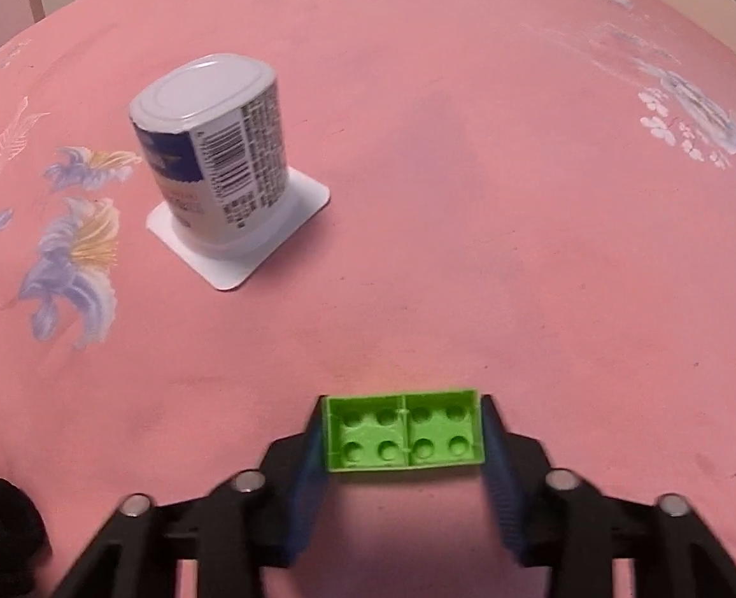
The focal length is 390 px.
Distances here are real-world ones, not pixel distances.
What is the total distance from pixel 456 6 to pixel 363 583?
47.4 centimetres

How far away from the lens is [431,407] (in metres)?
0.11

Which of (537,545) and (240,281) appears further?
(240,281)

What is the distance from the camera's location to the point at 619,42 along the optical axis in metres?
0.37

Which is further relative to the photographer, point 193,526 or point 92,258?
point 92,258

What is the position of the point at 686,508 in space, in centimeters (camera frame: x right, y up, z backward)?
(6.7, -4.5, -5.3)

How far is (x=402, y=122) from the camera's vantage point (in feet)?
0.63

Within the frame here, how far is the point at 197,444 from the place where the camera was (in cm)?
10.9

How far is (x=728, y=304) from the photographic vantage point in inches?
5.79

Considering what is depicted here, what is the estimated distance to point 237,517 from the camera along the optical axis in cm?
6.6

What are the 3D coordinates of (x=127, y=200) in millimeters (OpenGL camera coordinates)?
(-115, 47, -156)

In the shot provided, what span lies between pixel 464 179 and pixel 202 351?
5.23 inches

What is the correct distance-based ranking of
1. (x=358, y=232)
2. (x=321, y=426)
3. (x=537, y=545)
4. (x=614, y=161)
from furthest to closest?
(x=614, y=161), (x=358, y=232), (x=321, y=426), (x=537, y=545)

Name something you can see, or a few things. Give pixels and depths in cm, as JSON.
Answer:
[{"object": "upturned white-and-blue yogurt cup", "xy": [218, 151], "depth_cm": 10.4}, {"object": "green brick", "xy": [405, 434], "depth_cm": 10.3}]

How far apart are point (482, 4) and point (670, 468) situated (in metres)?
0.48

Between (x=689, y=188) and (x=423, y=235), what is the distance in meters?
0.21

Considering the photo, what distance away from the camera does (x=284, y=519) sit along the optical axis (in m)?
0.07

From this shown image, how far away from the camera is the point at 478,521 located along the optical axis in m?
0.10
